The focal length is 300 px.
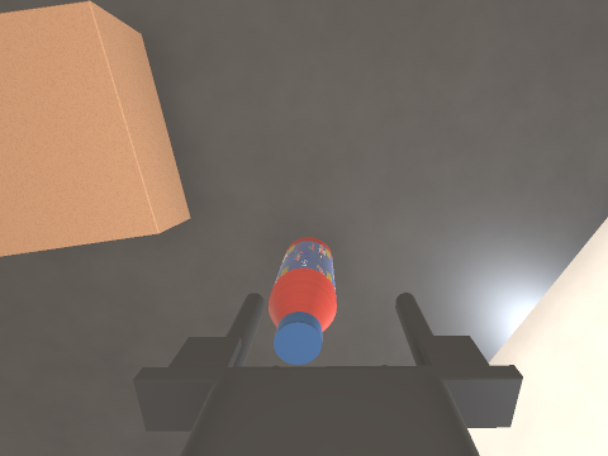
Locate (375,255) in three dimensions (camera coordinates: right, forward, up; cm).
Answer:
(8.2, 32.5, -3.0)

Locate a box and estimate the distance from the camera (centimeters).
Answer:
(48, 132), 25.2 centimeters

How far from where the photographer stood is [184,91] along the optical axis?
0.30 metres

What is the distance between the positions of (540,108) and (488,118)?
2.10 inches

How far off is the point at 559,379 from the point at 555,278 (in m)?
0.11

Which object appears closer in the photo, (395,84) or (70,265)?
(395,84)

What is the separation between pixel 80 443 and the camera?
0.41m

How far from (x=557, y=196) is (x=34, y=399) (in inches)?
25.65

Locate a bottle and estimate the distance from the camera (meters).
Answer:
(303, 300), 0.206 meters

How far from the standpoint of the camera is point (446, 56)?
271 mm

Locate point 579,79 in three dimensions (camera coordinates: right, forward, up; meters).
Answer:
(0.274, 0.266, 0.148)

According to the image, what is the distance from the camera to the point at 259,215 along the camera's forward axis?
0.32m

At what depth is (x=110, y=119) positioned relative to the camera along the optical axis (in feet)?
0.81

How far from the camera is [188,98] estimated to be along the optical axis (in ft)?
0.98

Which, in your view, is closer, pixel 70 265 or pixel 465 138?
pixel 465 138

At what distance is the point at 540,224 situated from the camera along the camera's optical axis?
0.995 ft

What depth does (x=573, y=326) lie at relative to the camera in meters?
0.28

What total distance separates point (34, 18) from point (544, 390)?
1.745 ft
